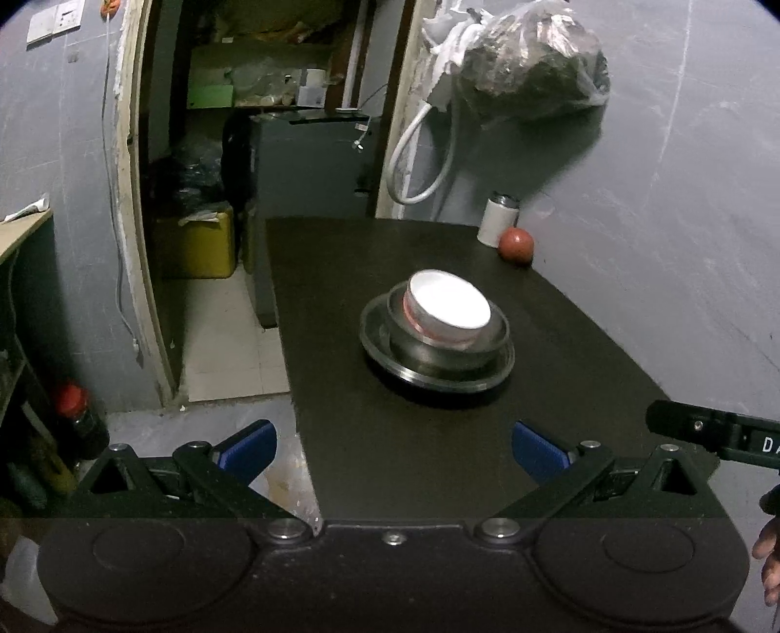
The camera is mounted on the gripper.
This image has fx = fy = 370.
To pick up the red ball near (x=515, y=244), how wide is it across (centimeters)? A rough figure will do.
About 7 cm, judging by the image.
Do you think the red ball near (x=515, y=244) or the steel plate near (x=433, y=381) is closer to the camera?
I'd say the steel plate.
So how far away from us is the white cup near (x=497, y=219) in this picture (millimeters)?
Estimated at 690 mm.
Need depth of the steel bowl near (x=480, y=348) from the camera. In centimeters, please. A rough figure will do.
Approximately 33 cm.
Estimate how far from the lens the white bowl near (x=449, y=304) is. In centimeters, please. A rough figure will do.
35 cm.
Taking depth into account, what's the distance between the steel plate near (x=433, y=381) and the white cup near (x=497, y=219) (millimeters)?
Roughly 491 mm in a straight line.
